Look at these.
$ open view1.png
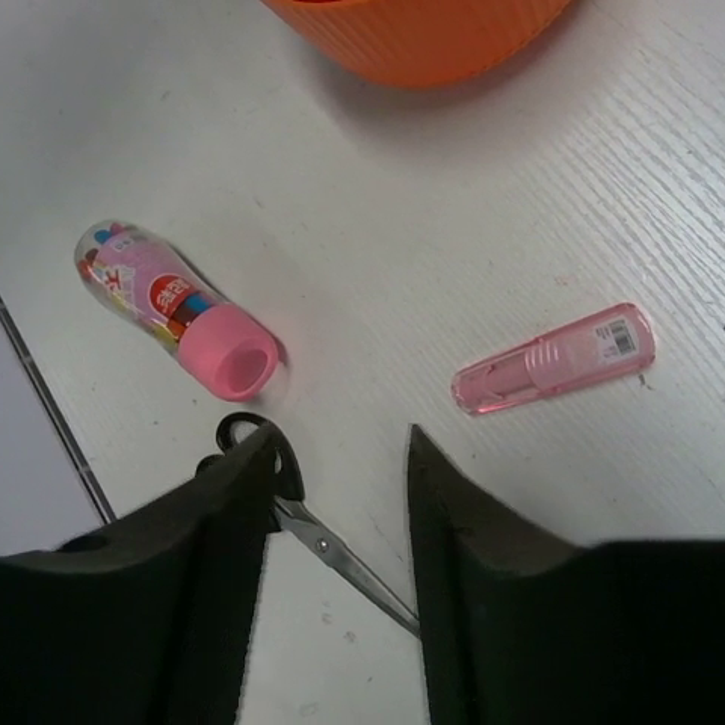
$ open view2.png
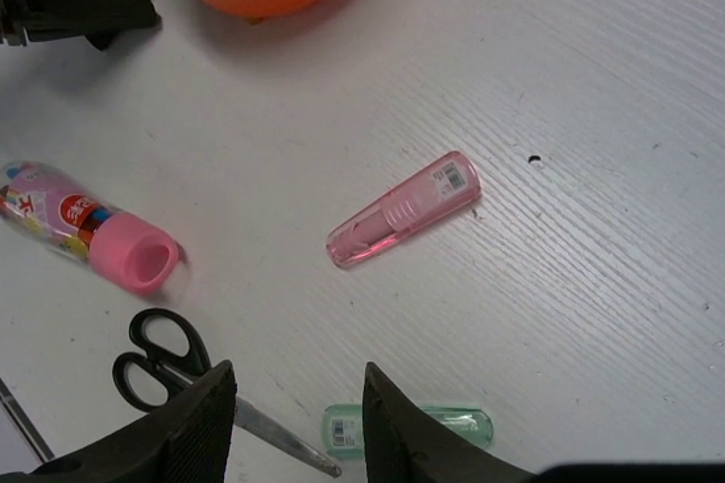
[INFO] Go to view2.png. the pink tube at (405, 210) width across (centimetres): 2.6
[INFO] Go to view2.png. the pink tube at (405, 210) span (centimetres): 8.6
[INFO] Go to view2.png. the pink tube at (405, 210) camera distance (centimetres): 26.1
